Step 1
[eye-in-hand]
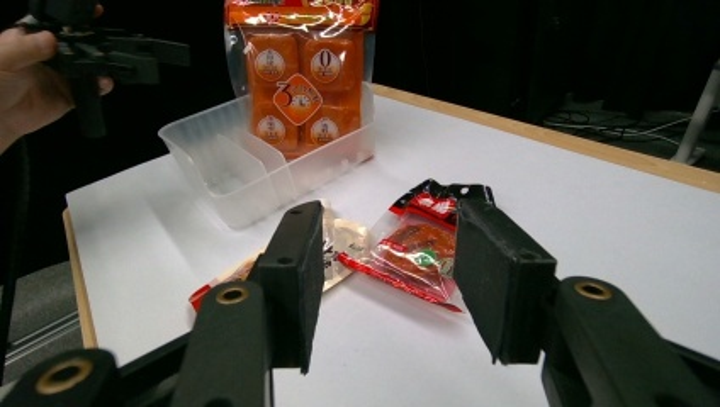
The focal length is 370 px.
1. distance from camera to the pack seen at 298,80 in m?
About 0.450 m.
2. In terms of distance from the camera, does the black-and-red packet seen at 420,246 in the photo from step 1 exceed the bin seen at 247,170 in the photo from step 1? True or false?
False.
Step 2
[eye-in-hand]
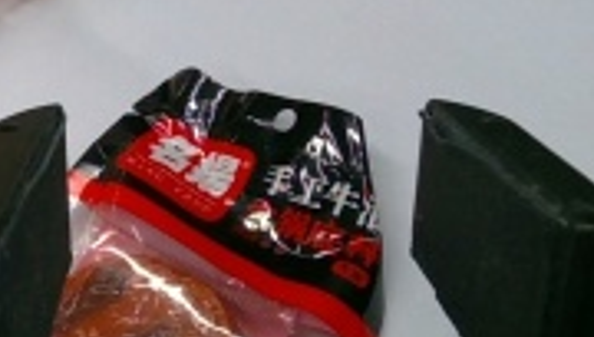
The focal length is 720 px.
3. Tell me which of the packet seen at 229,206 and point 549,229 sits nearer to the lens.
Point 549,229.
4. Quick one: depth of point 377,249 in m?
About 0.218 m.
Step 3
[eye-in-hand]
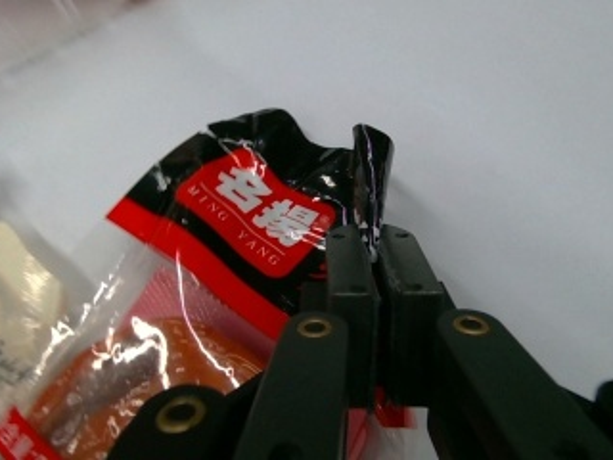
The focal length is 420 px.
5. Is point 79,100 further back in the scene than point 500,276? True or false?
True.
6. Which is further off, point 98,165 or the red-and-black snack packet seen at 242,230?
Point 98,165.
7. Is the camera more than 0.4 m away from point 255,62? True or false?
False.
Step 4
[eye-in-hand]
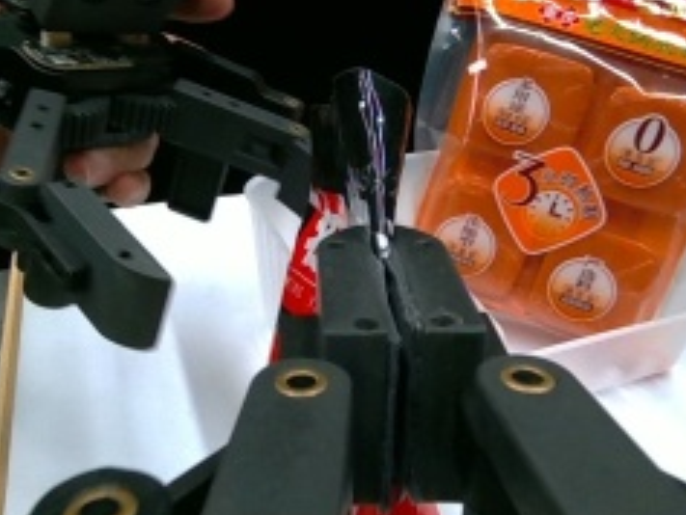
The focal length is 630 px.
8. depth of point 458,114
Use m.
About 0.353 m.
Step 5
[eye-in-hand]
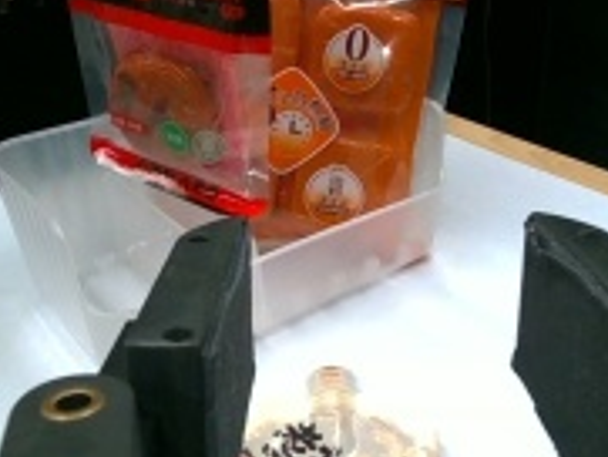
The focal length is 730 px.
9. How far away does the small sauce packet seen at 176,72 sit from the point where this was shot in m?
About 0.342 m.
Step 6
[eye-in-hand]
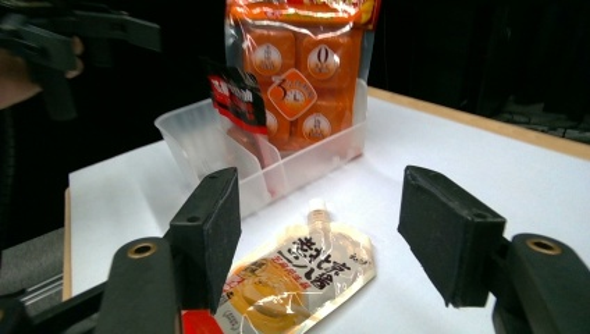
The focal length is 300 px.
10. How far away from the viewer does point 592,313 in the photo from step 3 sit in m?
About 0.114 m.
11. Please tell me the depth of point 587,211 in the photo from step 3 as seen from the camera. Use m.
About 0.130 m.
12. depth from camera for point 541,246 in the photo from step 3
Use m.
About 0.126 m.
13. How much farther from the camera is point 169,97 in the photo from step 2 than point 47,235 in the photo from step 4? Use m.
0.119 m.
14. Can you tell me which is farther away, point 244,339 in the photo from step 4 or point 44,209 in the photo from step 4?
Point 244,339 in the photo from step 4.
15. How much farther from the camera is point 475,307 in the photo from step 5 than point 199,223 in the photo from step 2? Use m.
0.180 m.
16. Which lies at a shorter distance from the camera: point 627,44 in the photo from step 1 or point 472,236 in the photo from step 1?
Point 472,236 in the photo from step 1.
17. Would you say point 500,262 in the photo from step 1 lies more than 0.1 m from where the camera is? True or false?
False.
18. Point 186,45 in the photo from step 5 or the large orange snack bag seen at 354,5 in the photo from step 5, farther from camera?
The large orange snack bag seen at 354,5 in the photo from step 5.
